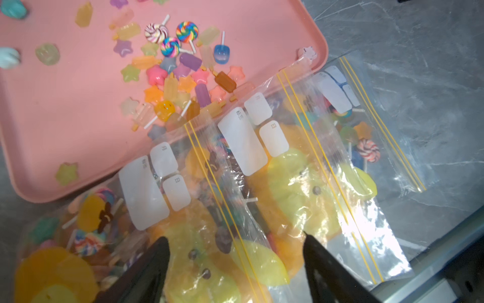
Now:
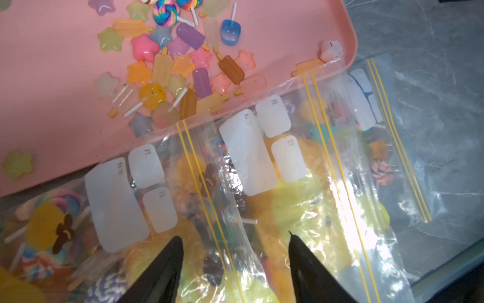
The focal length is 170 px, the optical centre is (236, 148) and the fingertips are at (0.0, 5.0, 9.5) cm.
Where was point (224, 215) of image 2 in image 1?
[229, 195]
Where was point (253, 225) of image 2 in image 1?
[255, 202]
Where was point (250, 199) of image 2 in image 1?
[248, 179]
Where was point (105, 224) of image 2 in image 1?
[135, 207]
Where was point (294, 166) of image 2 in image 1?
[278, 143]
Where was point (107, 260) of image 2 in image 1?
[137, 238]
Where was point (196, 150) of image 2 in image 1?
[201, 144]
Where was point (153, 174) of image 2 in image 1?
[170, 165]
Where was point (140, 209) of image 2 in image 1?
[161, 193]
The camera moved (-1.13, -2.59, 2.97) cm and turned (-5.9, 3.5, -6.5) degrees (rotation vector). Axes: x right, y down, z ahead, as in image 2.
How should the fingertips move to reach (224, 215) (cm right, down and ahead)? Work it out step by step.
Match in image 1: (229, 195)
Lens distortion: small
Without the rotation = (229, 195) rotated by (5.9, -3.5, 6.5) degrees = (215, 175)
Disparity in y = 175 - 215 = -40 px
Pixels from centre = 175 - 148 = 27 px
Depth = (focal length × move down - pixels from centre × move ahead) / disparity = (170 × (-2.59) - 27 × 2.97) / (-40) = (-440.3 - 80.19) / (-40) = -520.49 / (-40) = 13.0 cm
Right of the camera ≈ -0.9 cm
Down from the camera ≈ 4.8 cm
Offset = (right, down, depth) - fingertips = (-0.9, 4.8, 13.0) - (0.0, 5.0, 9.5) = (-0.9, -0.2, 3.5) cm
Between the fingers? no
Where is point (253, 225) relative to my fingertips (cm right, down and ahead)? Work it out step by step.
Match in image 1: (255, 202)
Lens distortion: small
Without the rotation = (255, 202) rotated by (5.9, -3.5, 6.5) degrees = (239, 184)
Disparity in y = 184 - 225 = -41 px
Pixels from centre = 184 - 148 = 36 px
Depth = (focal length × move down - pixels from centre × move ahead) / disparity = (170 × (-2.59) - 36 × 2.97) / (-41) = (-440.3 - 106.92) / (-41) = -547.22 / (-41) = 13.3 cm
Right of the camera ≈ 1.3 cm
Down from the camera ≈ 5.6 cm
Offset = (right, down, depth) - fingertips = (1.3, 5.6, 13.3) - (0.0, 5.0, 9.5) = (1.3, 0.6, 3.8) cm
Between the fingers? no
